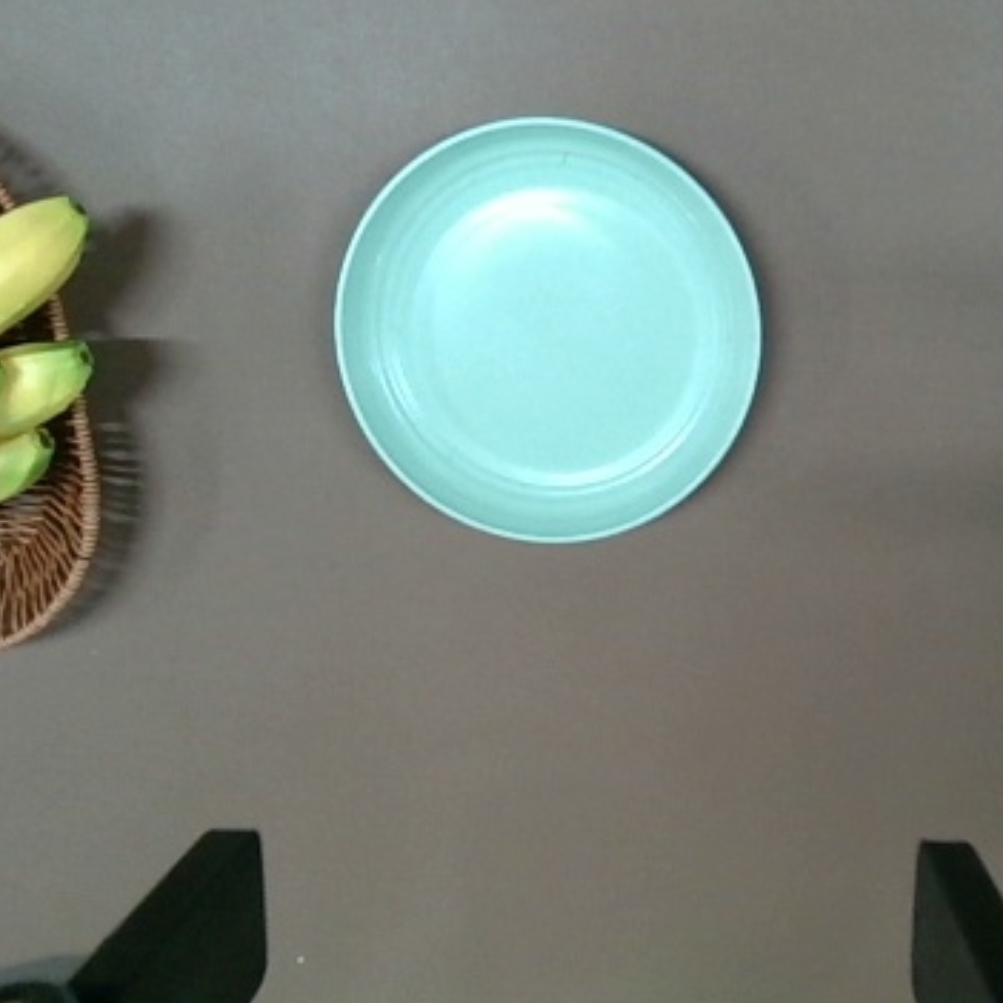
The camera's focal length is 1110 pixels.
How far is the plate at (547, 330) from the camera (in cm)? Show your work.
Physical span: about 19.8 cm
Edge pixels: (335, 330), (761, 330)
Span in the image = 761 - 335 = 426 px
Depth = focal length * physical span / span in the image = 1110 * 19.8 / 426 = 51.6 cm
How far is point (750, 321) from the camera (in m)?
0.509
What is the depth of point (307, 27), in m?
0.501
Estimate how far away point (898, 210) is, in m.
0.514
